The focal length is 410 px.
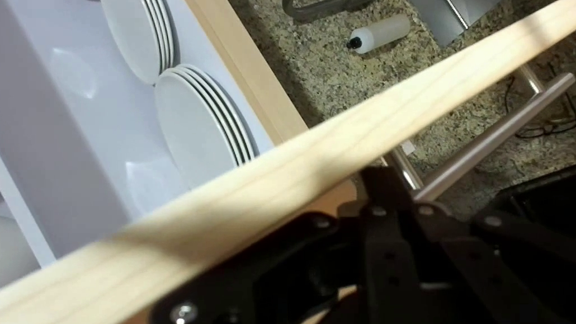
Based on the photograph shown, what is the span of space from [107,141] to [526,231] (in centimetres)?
77.8

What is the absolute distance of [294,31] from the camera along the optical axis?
102.7 centimetres

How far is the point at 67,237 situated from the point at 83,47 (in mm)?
362

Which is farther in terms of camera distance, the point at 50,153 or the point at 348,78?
the point at 348,78

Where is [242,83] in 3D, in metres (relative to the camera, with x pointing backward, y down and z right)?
(-0.596, -0.114, -0.065)

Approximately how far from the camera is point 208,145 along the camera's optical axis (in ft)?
2.062

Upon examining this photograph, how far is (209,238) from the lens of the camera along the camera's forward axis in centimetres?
10.8

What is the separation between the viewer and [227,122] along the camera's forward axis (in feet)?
1.912

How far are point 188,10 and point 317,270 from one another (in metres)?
0.574

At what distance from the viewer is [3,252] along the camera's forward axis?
0.717 meters

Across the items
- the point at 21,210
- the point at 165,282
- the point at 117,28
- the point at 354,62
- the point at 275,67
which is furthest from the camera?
the point at 354,62

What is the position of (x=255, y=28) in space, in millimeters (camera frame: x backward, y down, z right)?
(-984, -321, -76)

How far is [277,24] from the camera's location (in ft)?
3.324

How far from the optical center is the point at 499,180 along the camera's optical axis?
1068mm

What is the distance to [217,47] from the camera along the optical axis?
1.972 feet

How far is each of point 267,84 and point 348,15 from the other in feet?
2.011
